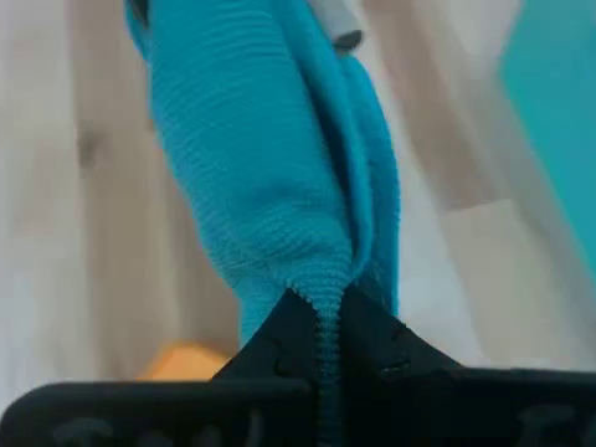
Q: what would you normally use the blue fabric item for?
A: It looks like a cloth or towel, normally used for wiping or drying things.
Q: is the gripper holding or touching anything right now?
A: Yes, its dark jaws are pinching a piece of teal-blue ribbed fabric.
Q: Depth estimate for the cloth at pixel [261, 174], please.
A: From the viewpoint of this photo, the cloth at pixel [261, 174] is 10.5cm away.
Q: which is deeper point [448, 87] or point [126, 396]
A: Of point [448, 87] and point [126, 396], the more distant from the viewpoint is point [448, 87].
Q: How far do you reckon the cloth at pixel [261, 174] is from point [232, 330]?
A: Going straight from the cloth at pixel [261, 174] to point [232, 330] covers 10.9cm.
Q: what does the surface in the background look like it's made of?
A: Wood or wood-effect planks
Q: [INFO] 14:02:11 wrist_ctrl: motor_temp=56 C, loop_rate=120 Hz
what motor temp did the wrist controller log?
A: 56 C
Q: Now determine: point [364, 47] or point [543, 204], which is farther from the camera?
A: Of point [364, 47] and point [543, 204], the one farther from the camera is point [364, 47].
